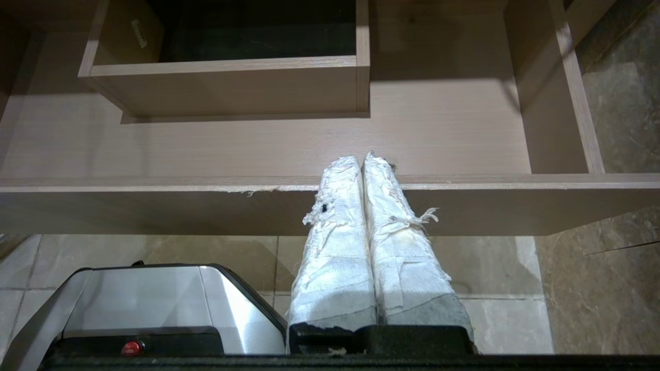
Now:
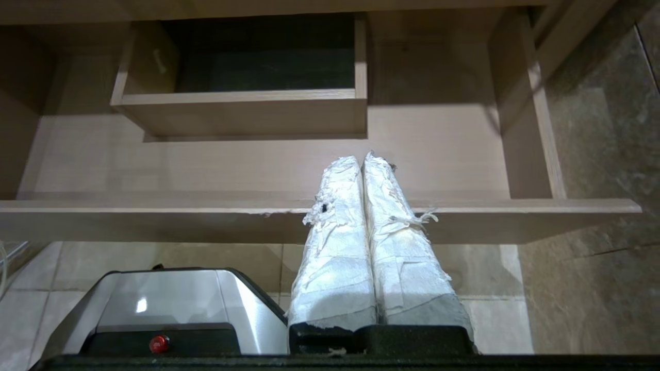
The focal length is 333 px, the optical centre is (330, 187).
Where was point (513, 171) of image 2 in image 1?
[537, 151]
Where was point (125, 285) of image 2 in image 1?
[97, 283]
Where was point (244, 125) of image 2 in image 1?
[232, 102]
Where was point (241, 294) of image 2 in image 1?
[227, 294]
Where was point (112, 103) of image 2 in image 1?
[80, 74]
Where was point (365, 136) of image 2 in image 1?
[367, 115]
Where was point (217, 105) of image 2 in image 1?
[199, 77]
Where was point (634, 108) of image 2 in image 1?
out of view
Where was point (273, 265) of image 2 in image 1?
[267, 262]
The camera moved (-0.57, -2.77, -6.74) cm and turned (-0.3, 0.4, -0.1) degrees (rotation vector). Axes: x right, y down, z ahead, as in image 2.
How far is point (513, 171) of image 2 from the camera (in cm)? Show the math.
Match in image 1: (537, 151)
Lens distortion: small
With the camera's turn undone = (537, 151) rotated by (0.3, -0.4, 0.1) degrees = (534, 150)
Shift in x = 534 - 513 = 21 px
Pixels from centre = 534 - 330 = 204 px
Depth = (focal length × move right - pixels from centre × move ahead) / shift = (333 × (-0.57) - 204 × (-6.74)) / 21 = (-189.81 - (-1374.96)) / 21 = 1185.15 / 21 = 56.4 cm
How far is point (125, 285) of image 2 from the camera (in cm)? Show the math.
Match in image 1: (97, 283)
Lens distortion: small
With the camera's turn undone = (97, 283) rotated by (0.3, -0.4, 0.1) degrees = (94, 281)
Shift in x = 94 - 125 = -31 px
Pixels from centre = 94 - 330 = -236 px
Depth = (focal length × move right - pixels from centre × move ahead) / shift = (333 × (-0.57) - (-236) × (-6.74)) / (-31) = (-189.81 - 1590.64) / (-31) = -1780.45 / (-31) = 57.4 cm
